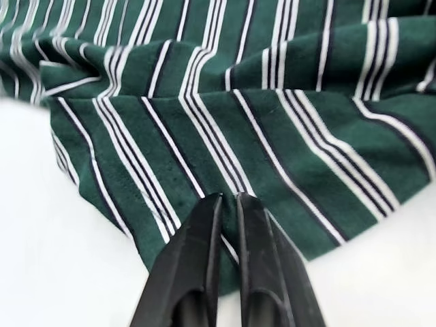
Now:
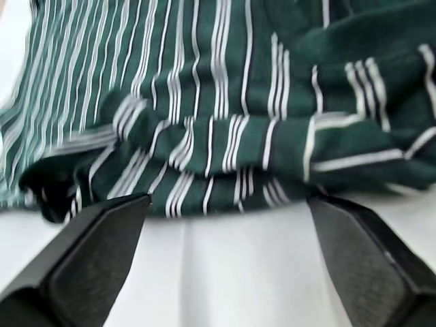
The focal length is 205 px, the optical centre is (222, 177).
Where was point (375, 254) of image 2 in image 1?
on the gripper
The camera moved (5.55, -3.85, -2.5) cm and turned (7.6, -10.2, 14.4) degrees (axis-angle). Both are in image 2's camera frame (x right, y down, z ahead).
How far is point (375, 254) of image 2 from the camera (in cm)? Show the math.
Same point in image 1: it moves with the camera, so can't triangulate
Depth ≈ 5.6 cm
